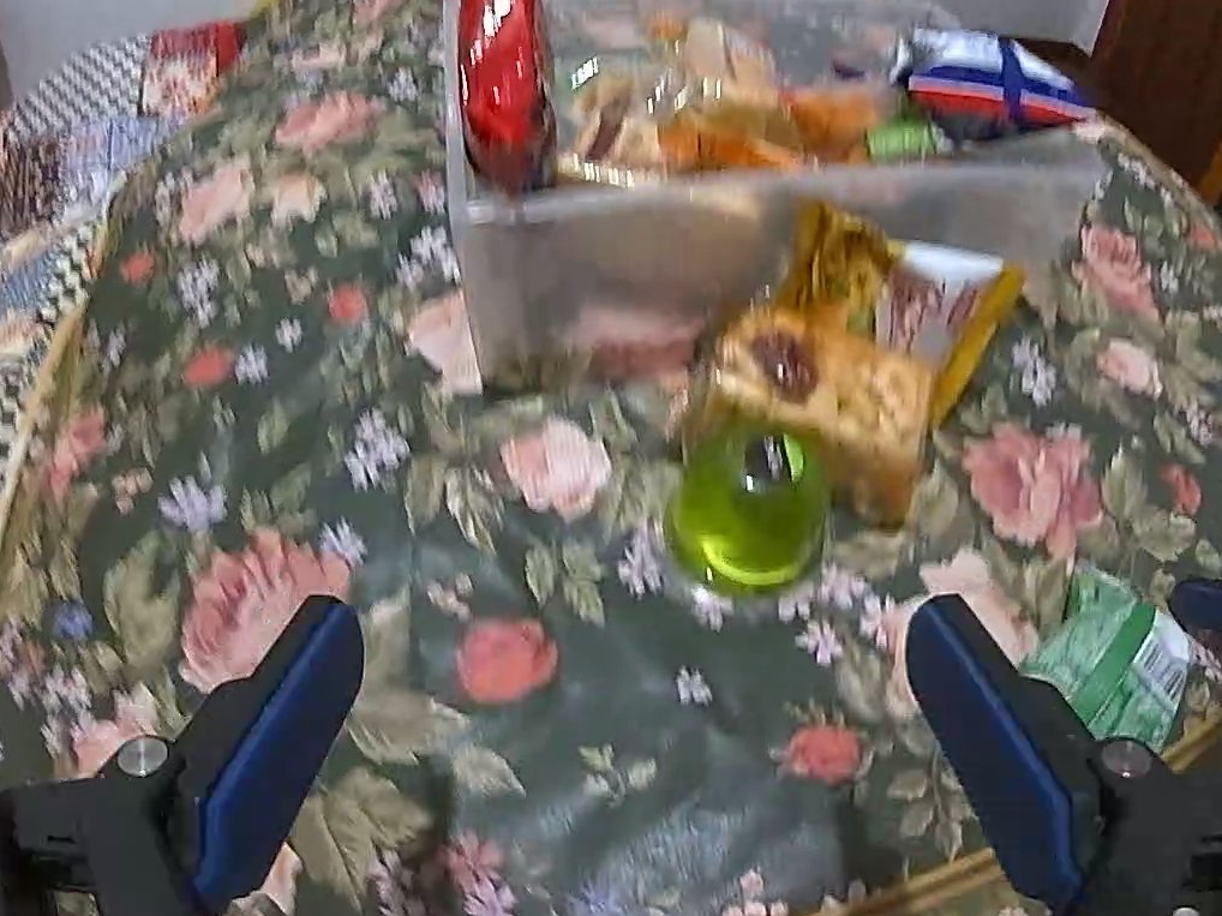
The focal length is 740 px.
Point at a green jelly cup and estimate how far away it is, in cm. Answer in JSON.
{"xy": [747, 515], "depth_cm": 20.1}
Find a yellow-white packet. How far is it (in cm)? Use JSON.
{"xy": [936, 311], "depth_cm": 23.7}
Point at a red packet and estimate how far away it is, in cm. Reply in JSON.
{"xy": [501, 47], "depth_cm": 20.5}
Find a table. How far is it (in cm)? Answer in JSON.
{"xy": [516, 707], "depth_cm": 18.0}
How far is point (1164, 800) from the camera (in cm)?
5.8
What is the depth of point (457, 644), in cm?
19.1
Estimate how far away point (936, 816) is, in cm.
15.8
